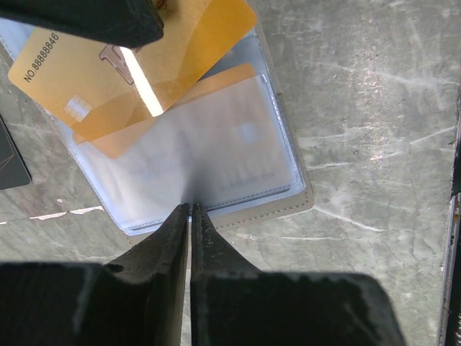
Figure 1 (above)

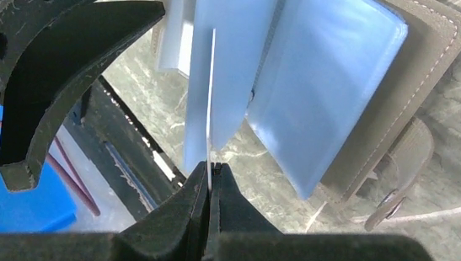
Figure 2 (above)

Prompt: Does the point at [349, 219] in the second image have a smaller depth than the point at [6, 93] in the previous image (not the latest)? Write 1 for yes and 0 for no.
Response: 0

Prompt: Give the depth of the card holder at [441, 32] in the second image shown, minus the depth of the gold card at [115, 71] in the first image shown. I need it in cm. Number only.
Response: 2.1

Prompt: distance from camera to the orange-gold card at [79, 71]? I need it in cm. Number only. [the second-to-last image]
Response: 11.3

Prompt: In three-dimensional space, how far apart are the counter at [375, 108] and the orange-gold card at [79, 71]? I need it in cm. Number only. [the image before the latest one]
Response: 12.0

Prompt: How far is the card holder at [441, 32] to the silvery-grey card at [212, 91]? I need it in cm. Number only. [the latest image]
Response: 8.9

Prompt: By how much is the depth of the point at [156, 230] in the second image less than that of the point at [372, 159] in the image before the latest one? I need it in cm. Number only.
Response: 6.6

